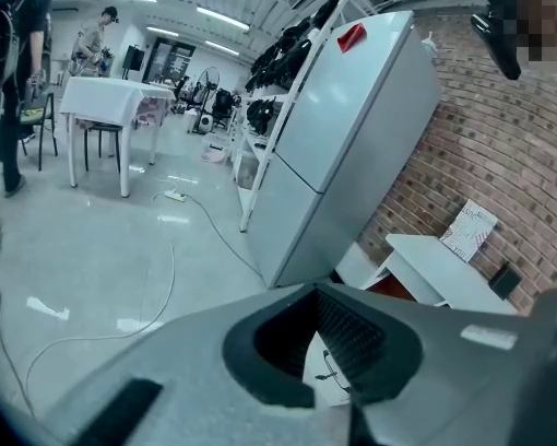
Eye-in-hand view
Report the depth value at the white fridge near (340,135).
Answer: Approximately 515mm
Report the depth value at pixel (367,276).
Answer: Approximately 985mm
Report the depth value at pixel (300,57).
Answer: Approximately 681mm
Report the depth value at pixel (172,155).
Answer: Approximately 1877mm
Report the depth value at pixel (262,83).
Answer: Approximately 1395mm
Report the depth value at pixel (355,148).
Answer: Approximately 542mm
